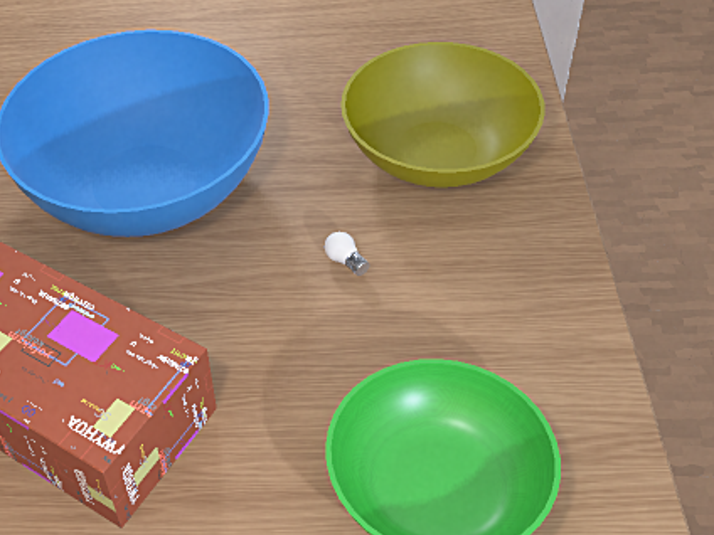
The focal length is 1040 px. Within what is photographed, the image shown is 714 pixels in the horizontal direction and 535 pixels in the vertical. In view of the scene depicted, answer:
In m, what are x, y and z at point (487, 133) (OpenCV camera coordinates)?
(0.095, -0.099, 0.786)

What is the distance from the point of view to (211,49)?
2.489ft

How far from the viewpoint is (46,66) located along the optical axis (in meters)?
0.741

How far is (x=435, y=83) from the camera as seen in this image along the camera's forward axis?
31.57 inches

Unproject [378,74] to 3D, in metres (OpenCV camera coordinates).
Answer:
(0.015, -0.144, 0.785)

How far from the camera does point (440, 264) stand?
70.9 centimetres

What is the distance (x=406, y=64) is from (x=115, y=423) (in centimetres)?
38.0

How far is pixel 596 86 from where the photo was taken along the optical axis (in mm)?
2248

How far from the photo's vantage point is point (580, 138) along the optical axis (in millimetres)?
2142

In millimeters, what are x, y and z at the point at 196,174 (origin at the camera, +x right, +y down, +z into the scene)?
(-119, -69, 759)

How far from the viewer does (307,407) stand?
24.91 inches

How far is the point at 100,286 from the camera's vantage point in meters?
0.692

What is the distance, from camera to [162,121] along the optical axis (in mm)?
785
